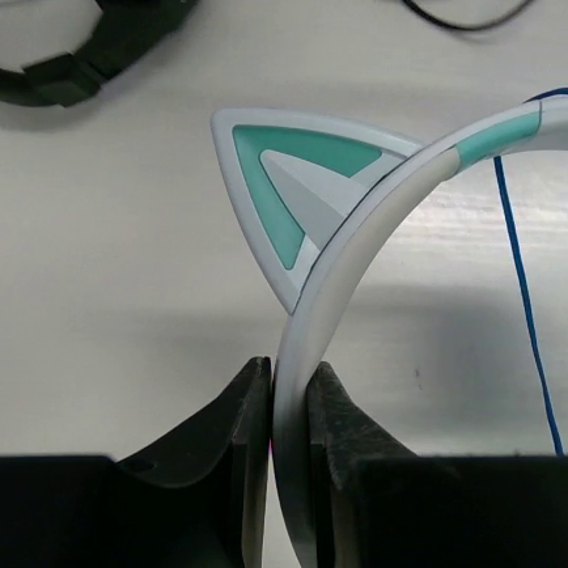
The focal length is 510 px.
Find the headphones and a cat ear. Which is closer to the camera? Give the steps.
Headphones: at (136, 18), depth ≈ 24.3 cm
Cat ear: at (299, 169), depth ≈ 12.3 cm
Compare the depths: 12.3 < 24.3
Answer: cat ear
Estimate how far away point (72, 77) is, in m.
0.25
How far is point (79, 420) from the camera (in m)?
0.27
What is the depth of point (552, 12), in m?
0.28
